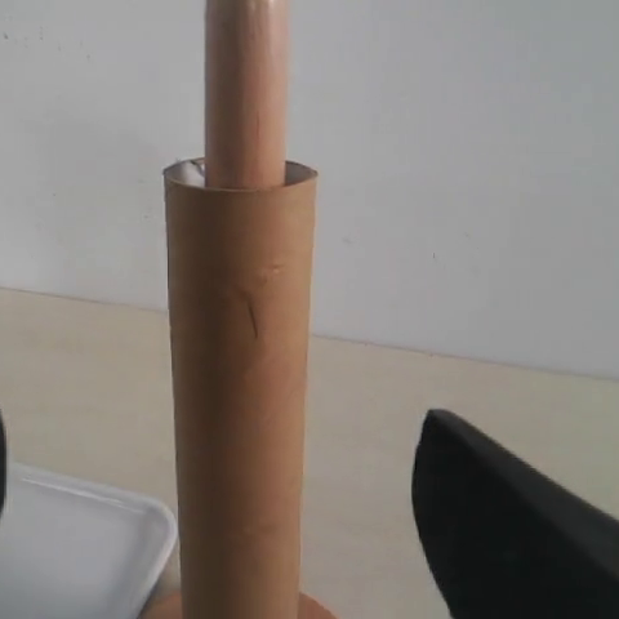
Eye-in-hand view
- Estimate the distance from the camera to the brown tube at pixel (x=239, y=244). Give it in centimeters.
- Approx. 19cm
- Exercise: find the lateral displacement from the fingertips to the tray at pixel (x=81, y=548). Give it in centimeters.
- Left 8cm
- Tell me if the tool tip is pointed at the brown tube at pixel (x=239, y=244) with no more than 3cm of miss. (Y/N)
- Y
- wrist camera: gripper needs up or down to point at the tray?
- Down
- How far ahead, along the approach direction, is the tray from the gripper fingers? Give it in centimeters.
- Approx. 21cm
